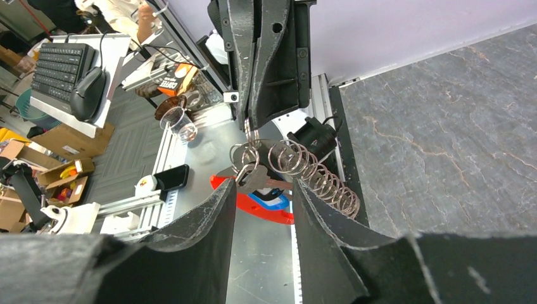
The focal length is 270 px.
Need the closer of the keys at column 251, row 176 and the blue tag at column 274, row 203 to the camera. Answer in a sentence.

I'd say the keys.

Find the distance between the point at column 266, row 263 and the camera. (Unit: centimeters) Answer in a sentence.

The point at column 266, row 263 sits about 56.3 cm away.

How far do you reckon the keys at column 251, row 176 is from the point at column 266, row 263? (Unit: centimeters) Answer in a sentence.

That's roughly 44.2 cm.

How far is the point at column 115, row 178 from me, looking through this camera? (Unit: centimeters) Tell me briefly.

About 232.8 cm from the camera.

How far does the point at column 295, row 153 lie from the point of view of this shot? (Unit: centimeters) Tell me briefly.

18.2 cm or so.

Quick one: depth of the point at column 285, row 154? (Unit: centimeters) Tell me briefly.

18.0 cm or so.

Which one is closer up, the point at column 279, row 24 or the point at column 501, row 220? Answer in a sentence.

The point at column 279, row 24 is closer to the camera.

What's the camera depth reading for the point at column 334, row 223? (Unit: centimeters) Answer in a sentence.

It's roughly 8.7 cm from the lens.

